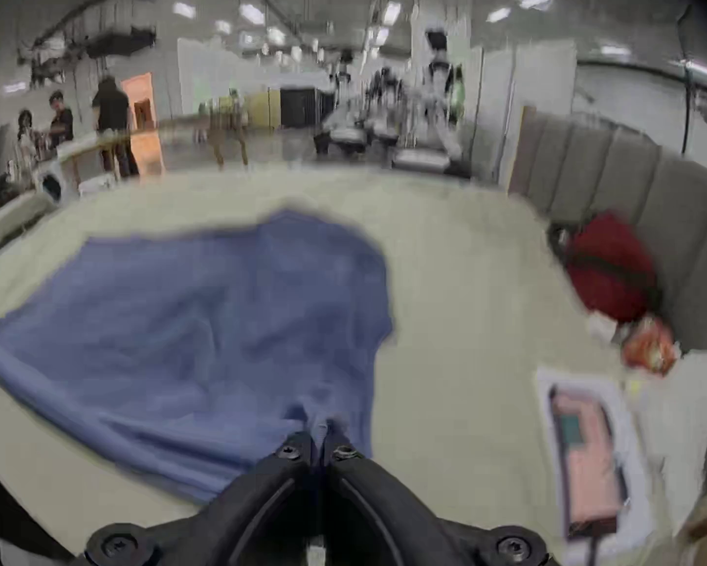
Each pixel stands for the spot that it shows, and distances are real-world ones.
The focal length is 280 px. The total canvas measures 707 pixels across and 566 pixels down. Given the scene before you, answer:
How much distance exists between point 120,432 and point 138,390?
4.7 centimetres

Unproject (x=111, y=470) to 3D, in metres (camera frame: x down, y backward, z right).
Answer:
(0.148, -0.128, -0.194)

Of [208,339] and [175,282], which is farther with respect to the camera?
[175,282]

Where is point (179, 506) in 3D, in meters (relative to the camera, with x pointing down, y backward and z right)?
(0.156, -0.125, -0.121)

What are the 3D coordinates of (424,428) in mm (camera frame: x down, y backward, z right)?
(114, -198, 60)

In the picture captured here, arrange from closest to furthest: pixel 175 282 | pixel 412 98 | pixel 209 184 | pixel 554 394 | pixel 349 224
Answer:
pixel 554 394 → pixel 175 282 → pixel 349 224 → pixel 209 184 → pixel 412 98

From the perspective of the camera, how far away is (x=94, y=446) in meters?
0.133

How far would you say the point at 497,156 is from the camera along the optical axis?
2.754 meters

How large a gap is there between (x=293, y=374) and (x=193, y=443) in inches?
4.10

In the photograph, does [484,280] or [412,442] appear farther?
[484,280]

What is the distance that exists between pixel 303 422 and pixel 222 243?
0.313 metres

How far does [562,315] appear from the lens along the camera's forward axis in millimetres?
342

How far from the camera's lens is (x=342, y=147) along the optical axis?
3.416 metres

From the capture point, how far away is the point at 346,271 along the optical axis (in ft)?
1.184

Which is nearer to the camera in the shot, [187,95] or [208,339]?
[208,339]

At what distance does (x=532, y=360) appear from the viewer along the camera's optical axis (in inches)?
10.54

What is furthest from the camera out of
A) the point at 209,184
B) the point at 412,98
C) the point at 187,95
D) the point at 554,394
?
the point at 187,95

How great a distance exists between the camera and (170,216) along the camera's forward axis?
1.776 ft

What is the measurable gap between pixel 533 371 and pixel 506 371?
39 mm

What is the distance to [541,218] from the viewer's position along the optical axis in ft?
2.269

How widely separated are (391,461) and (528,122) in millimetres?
1073

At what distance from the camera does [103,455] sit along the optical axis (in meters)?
0.133

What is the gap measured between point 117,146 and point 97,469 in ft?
12.140
